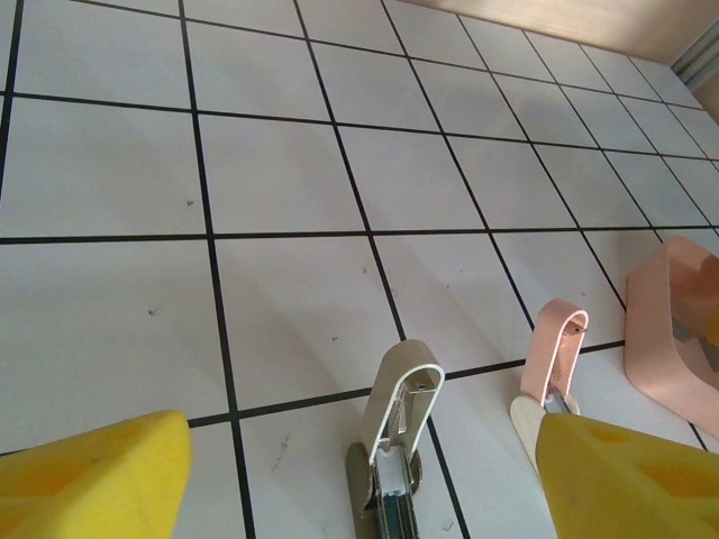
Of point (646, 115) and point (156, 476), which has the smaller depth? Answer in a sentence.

It's point (156, 476).

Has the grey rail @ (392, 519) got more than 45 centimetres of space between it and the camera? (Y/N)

N

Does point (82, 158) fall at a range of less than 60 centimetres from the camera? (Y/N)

Y

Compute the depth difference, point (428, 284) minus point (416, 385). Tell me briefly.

Looks like 11.1 centimetres.

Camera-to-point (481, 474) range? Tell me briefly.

Maybe 23.3 centimetres.

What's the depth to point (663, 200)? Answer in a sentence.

I'd estimate 45.2 centimetres.

